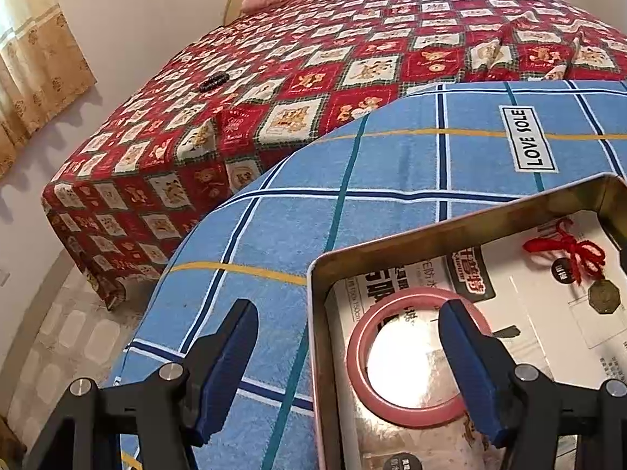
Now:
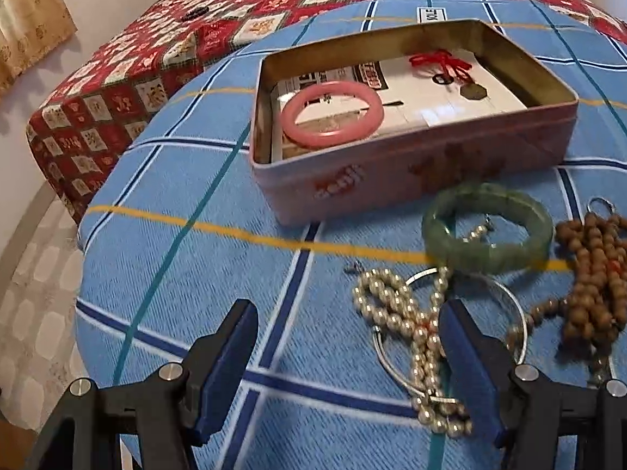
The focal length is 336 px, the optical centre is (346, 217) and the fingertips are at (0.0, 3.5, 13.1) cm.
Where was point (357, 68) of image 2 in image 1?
[450, 258]
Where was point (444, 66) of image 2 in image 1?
[569, 254]
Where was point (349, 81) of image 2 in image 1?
[441, 286]
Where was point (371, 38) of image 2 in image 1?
[473, 218]
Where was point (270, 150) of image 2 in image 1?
[338, 419]
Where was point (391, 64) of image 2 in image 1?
[496, 248]
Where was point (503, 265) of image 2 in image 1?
out of view
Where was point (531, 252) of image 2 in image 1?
out of view
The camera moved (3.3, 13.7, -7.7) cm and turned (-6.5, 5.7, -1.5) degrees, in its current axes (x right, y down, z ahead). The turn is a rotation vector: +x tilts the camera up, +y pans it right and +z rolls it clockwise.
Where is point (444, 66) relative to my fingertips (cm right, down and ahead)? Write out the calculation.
Match in image 1: (569, 254)
Lens distortion: too large to triangulate
Depth by eye ~ 25.6 cm
Right of the camera ~ 8.3 cm
Down from the camera ~ -12.8 cm
From the fingertips = (right, down, depth) - fingertips = (8.3, -12.8, 25.6) - (0.0, 3.5, 13.1) = (8.3, -16.3, 12.5) cm
Would closing now pinch that exact spot? no
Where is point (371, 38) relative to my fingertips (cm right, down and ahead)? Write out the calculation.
Match in image 1: (473, 218)
Lens distortion: too large to triangulate
Depth by eye ~ 26.0 cm
Right of the camera ~ 2.2 cm
Down from the camera ~ -15.4 cm
From the fingertips = (right, down, depth) - fingertips = (2.2, -15.4, 26.0) - (0.0, 3.5, 13.1) = (2.2, -18.9, 12.9) cm
Would closing now pinch that exact spot? no
